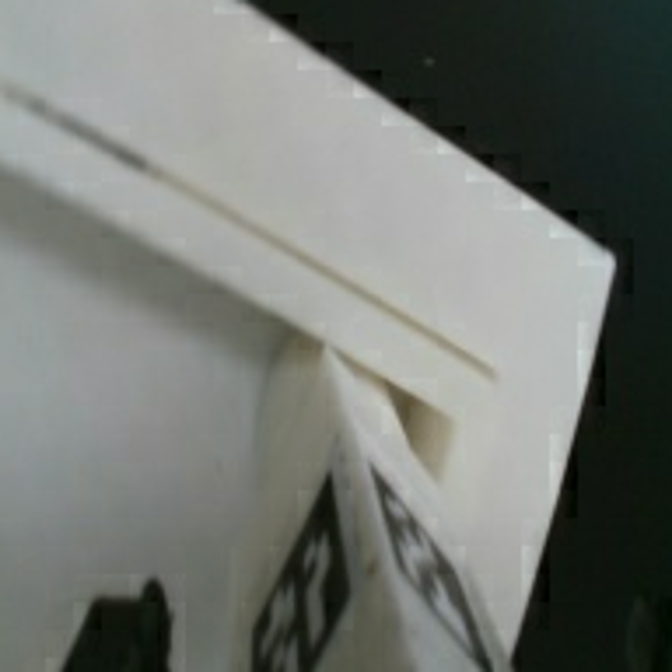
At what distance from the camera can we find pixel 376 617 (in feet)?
0.19

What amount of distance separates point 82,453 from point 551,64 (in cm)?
12.3

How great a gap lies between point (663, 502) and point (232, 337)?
0.13 m

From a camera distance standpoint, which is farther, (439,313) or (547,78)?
(547,78)

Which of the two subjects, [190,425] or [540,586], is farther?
[540,586]

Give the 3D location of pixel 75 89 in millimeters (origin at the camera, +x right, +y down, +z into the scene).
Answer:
(-43, -23, 94)

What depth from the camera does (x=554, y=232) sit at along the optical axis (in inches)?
4.40

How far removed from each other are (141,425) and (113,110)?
0.05m

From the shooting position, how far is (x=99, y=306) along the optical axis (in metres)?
0.13

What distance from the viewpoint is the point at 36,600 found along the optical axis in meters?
0.14

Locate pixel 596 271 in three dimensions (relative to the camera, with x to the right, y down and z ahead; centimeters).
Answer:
(5.5, -0.8, 11.5)

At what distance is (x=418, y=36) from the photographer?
128 millimetres

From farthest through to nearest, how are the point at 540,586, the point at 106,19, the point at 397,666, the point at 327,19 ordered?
the point at 540,586 → the point at 327,19 → the point at 106,19 → the point at 397,666

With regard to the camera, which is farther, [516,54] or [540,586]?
[540,586]

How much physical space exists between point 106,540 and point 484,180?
9.9 centimetres

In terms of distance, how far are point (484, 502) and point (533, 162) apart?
0.05m

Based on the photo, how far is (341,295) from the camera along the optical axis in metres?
0.11

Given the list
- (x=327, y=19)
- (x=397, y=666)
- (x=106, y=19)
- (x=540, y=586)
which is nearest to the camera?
(x=397, y=666)

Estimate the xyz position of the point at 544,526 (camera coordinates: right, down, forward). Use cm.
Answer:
(4.7, 2.4, 12.2)

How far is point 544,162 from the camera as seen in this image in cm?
13.8

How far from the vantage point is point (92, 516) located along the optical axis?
0.439 ft

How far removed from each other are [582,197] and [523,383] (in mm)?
43

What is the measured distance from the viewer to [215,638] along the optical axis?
143 mm
